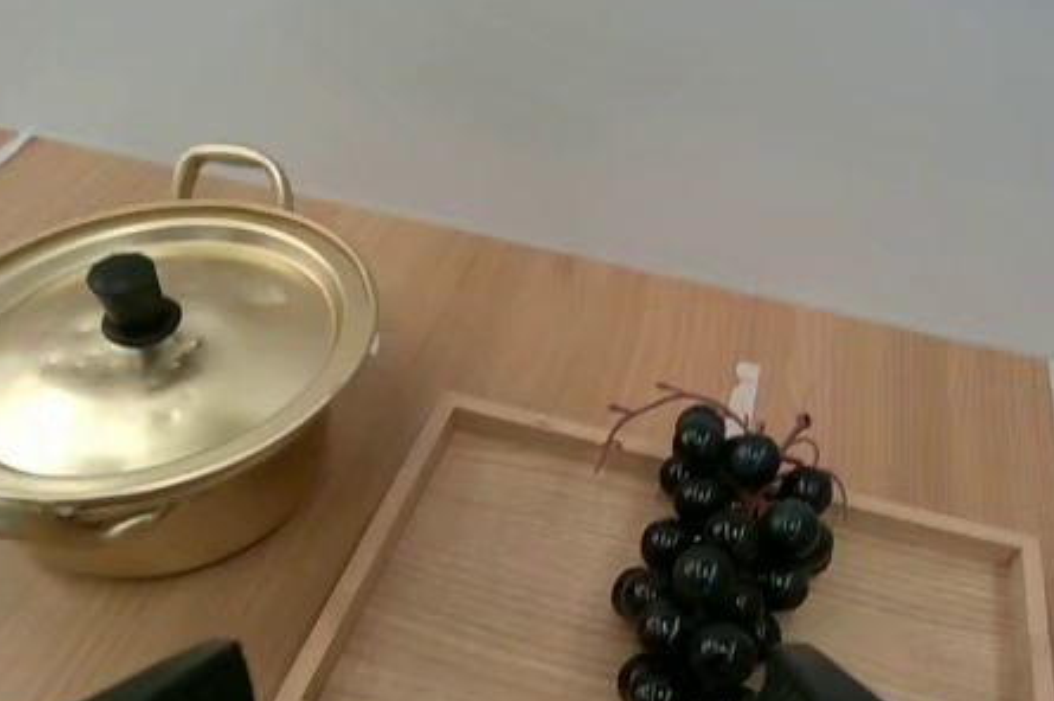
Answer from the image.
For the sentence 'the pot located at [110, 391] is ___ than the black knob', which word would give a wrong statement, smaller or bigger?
smaller
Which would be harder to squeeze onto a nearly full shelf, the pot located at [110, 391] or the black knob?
the pot
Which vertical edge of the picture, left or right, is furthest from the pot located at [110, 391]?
right
